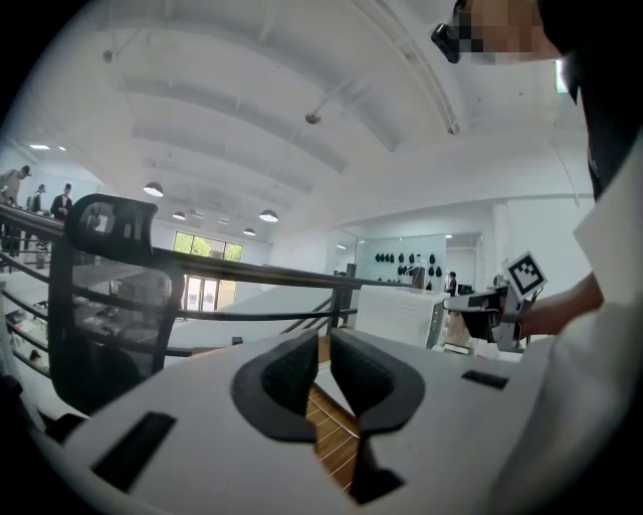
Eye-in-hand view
(1) What's the depth to the spot at pixel 359,128 (m)? Digits only.
Solution: 2.27
(2) What's the depth to the spot at pixel 227,212 (m)? Digits only.
Solution: 5.40
(3) What's the depth to the spot at pixel 289,203 (m)? Digits only.
Solution: 5.37
(4) What's the depth to the spot at pixel 337,211 (m)? Digits only.
Solution: 3.53
(5) What's the depth to the spot at pixel 316,204 (m)? Digits only.
Solution: 4.28
